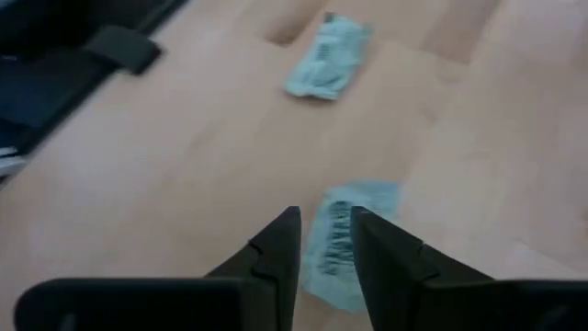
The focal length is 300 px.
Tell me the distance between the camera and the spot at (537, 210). Maybe 11.9cm.
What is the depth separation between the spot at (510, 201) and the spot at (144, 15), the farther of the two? I'd say 9.1cm.
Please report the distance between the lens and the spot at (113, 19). Its depth is about 21.6cm.
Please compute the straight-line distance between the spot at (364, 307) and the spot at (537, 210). Around 8.0cm.
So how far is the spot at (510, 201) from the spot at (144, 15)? Estimated: 25.1cm.
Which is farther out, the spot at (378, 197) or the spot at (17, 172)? The more distant is the spot at (17, 172).
